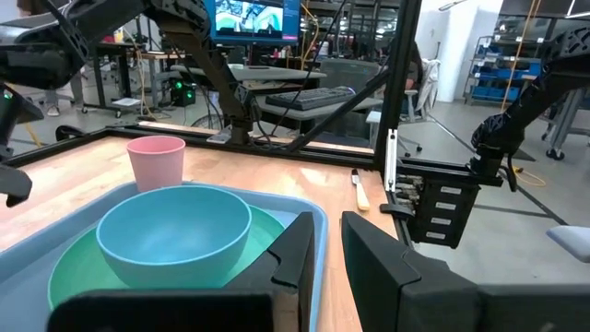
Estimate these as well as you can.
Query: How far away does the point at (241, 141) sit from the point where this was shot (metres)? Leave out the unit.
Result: 0.779
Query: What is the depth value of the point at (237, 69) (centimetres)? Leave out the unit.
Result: 131.9
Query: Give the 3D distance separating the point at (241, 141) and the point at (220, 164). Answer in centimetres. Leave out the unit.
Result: 11.5
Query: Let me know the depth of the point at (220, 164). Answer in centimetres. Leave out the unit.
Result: 68.7
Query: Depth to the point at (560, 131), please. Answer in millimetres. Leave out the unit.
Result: 3729
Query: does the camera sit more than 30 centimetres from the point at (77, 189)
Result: yes
